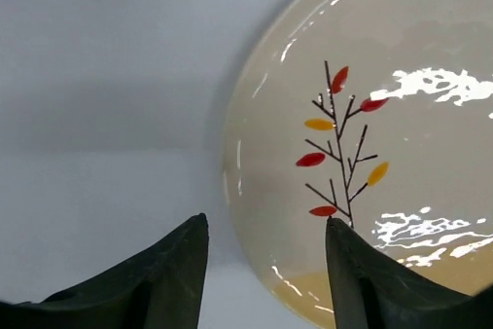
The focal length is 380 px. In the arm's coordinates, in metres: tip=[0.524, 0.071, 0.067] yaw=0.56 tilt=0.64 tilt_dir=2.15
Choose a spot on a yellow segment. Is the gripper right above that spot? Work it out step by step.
Yellow segment: pixel (486, 264)
Spot straight below the gripper: (273, 193)
Gap right in the image ≈ 0.114 m
Gap up in the image ≈ -0.042 m
Image right, in the arm's axes = (cos(yaw), sin(yaw)) = (cos(0.56), sin(0.56)) = (0.847, 0.531)
Image up, in the arm's axes = (-sin(yaw), cos(yaw)) = (-0.531, 0.847)
Move = gap right × image right + gap up × image up = 0.114 × (0.847, 0.531) + (-0.042) × (-0.531, 0.847) = (0.119, 0.025) m
Target = tip + move = (0.524, 0.071) + (0.119, 0.025) = (0.643, 0.096) m
Length of the move = √(0.119² + 0.025²) = 0.122 m
Lined up (within 0.02 m)? 0.122 ≥ 0.02, so no
